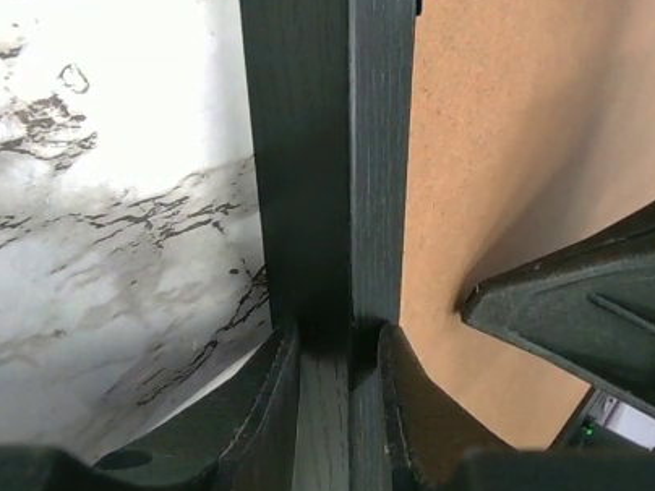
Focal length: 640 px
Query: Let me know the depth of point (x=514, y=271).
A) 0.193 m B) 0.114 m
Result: A) 0.193 m
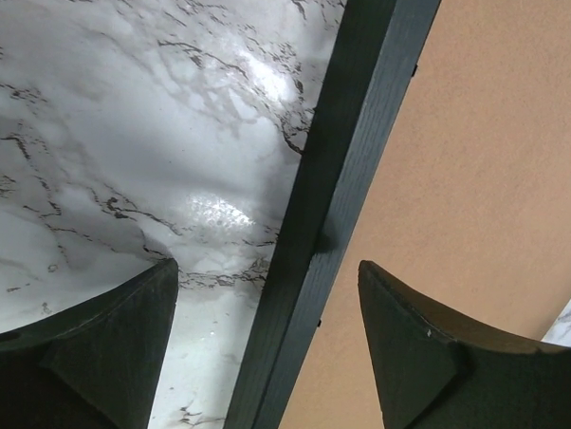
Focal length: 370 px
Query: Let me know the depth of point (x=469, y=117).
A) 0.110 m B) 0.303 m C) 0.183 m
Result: C) 0.183 m
